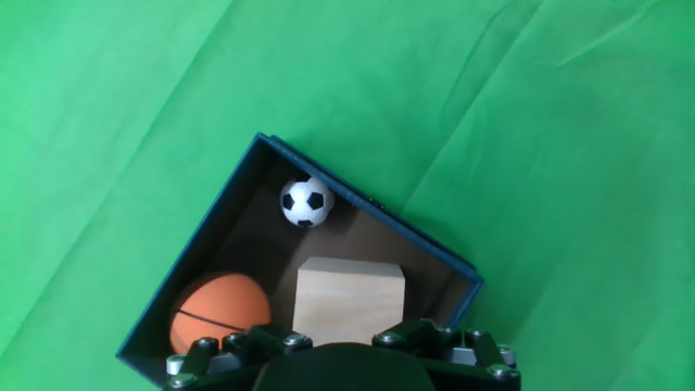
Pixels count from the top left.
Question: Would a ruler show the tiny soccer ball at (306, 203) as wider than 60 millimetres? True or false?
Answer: false

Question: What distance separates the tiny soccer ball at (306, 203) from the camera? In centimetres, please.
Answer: 30.0 centimetres

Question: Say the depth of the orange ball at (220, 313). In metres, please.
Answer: 0.280 metres

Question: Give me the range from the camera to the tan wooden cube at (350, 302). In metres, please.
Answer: 0.269 metres

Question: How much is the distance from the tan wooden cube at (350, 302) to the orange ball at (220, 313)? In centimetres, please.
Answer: 7.5 centimetres

